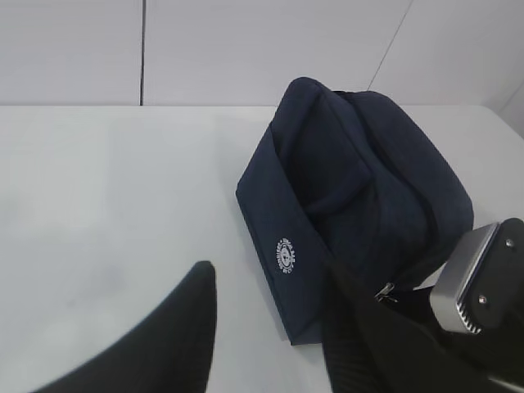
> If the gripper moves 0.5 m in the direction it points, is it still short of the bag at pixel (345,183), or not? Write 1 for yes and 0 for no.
0
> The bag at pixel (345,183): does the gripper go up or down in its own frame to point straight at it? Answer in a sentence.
Move the gripper down.
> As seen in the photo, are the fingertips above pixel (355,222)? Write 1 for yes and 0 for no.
0.
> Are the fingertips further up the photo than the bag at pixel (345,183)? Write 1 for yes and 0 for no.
0.
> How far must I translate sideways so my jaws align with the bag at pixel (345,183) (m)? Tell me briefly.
Approximately 0.067 m to the right.
